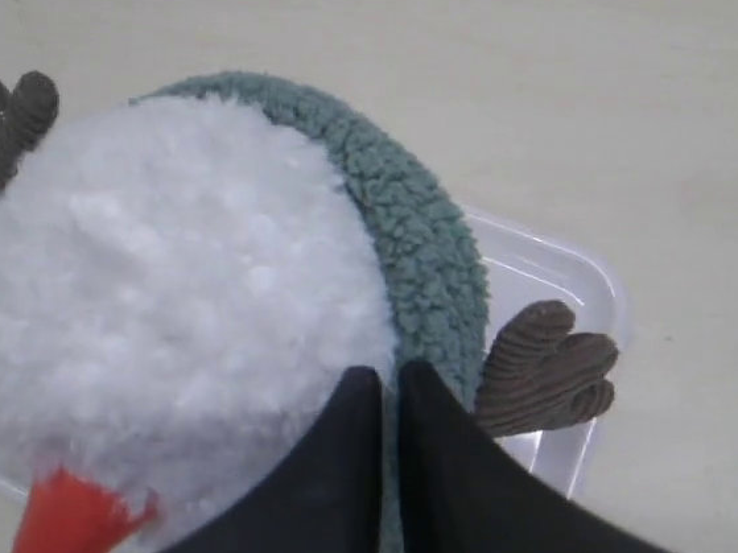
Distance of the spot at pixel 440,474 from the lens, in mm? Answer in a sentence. From where the picture was taken, the spot at pixel 440,474 is about 78 millimeters away.
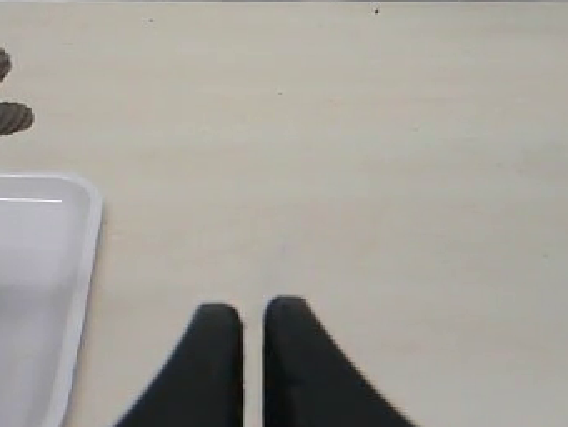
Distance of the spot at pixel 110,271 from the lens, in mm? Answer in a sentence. From where the picture was taken, the spot at pixel 110,271 is about 402 millimeters away.
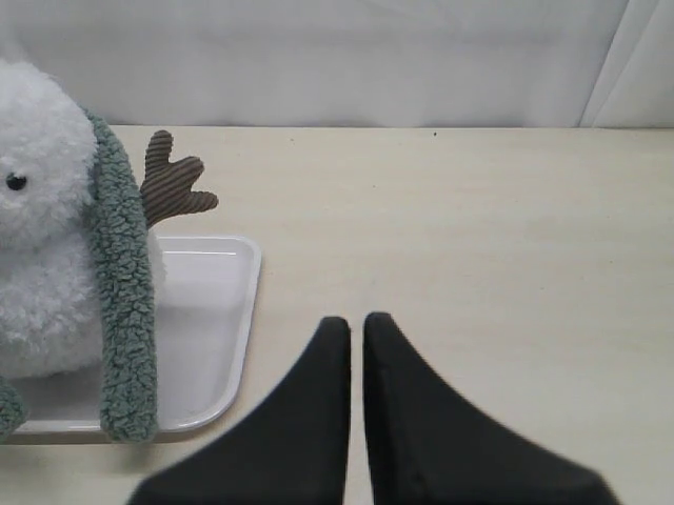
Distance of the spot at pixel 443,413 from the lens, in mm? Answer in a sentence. From where the picture was taken, the spot at pixel 443,413 is about 74 millimeters away.
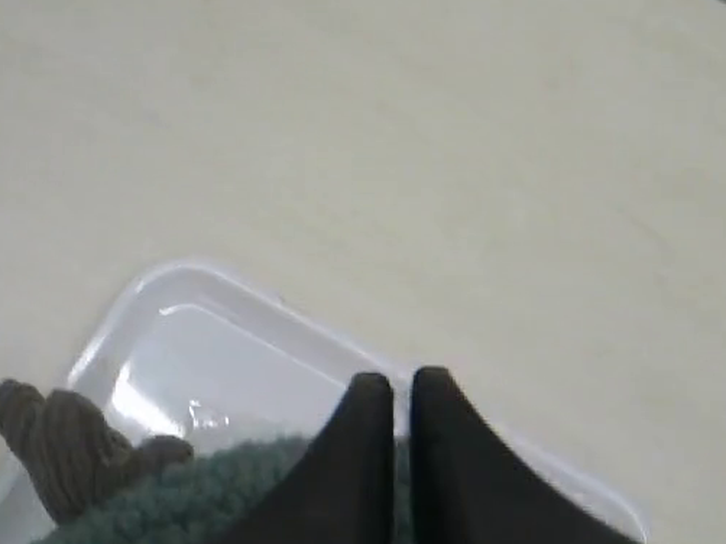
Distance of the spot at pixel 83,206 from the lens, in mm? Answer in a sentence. From where the picture was taken, the spot at pixel 83,206 is about 323 millimeters away.
